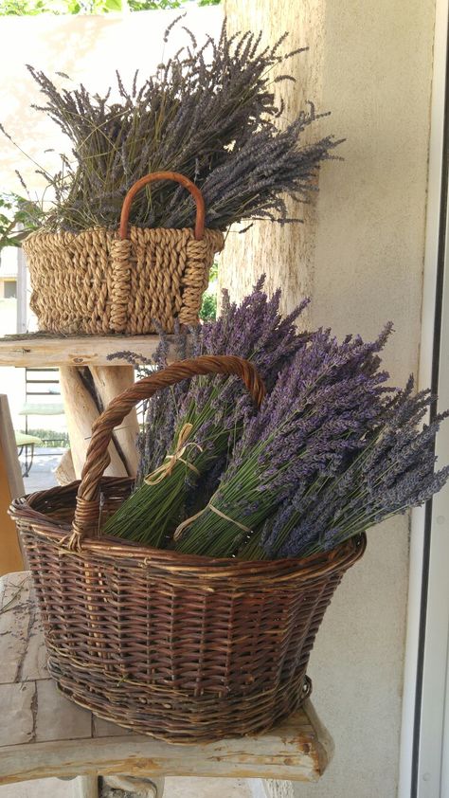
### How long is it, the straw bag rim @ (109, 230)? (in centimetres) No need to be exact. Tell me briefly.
It's about 33 cm long.

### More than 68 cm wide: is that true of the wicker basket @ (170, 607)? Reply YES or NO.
NO

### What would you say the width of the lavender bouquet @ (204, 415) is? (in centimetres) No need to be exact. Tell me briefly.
Looks like 19 cm.

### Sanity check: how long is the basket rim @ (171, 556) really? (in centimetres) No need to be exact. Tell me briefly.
Maybe 42 cm.

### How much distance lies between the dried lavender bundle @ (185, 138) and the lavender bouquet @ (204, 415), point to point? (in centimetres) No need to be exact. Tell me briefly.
I get 60 cm.

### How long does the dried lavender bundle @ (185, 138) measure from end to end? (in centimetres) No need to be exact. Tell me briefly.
I'd put the dried lavender bundle @ (185, 138) at 48 cm.

